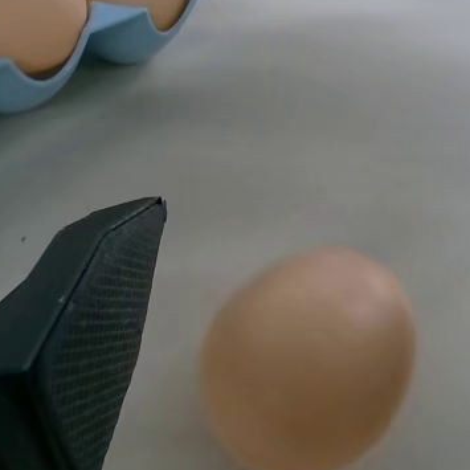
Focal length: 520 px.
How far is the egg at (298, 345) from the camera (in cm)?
10.6
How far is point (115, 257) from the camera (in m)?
0.075
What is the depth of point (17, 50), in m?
0.150
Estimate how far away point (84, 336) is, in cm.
6.5
